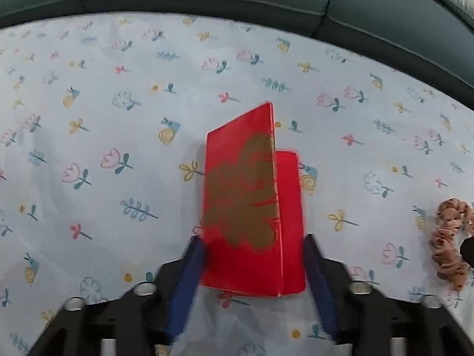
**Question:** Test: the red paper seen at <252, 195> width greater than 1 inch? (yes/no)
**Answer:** Yes

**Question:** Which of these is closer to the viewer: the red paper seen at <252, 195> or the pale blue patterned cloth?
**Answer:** The red paper

